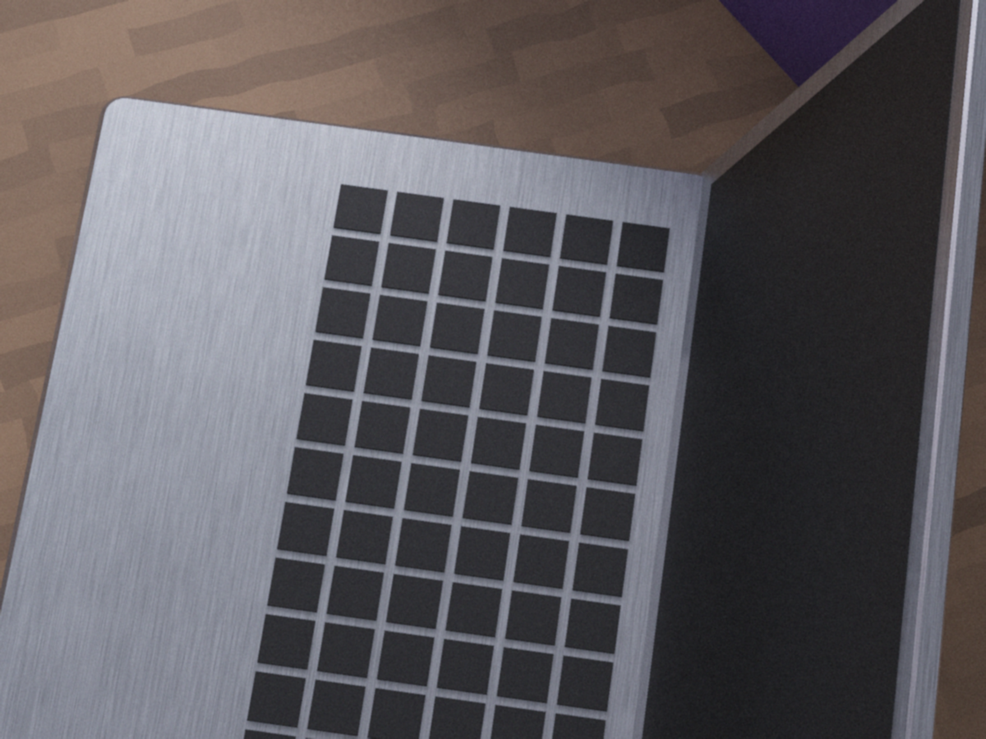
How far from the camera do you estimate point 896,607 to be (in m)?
0.81

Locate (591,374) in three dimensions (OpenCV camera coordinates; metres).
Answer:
(0.032, 0.001, 1.015)

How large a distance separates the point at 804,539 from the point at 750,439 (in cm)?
6.5

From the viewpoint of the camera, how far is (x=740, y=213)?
99.8 centimetres

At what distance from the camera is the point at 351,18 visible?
3.530 feet

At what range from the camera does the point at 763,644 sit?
0.89 metres

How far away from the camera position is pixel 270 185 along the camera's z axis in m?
1.04

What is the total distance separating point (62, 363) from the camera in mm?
1013

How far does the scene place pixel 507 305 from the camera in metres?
1.02

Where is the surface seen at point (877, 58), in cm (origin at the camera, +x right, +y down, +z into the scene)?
(11.4, -9.2, 92.2)

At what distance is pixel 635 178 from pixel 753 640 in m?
0.20

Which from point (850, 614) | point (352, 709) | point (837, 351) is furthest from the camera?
point (352, 709)

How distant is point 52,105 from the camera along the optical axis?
1.06m

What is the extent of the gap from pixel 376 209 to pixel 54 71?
12.6 centimetres

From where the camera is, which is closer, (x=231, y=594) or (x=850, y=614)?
(x=850, y=614)

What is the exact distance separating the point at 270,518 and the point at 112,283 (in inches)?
3.86

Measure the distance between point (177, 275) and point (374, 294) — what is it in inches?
2.57

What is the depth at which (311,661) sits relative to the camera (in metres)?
0.98

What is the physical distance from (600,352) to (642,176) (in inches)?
2.60

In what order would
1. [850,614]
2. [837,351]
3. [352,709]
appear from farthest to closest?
[352,709]
[837,351]
[850,614]

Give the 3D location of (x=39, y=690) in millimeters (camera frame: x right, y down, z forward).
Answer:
(-142, 101, 971)

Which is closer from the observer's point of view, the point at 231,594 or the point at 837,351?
the point at 837,351
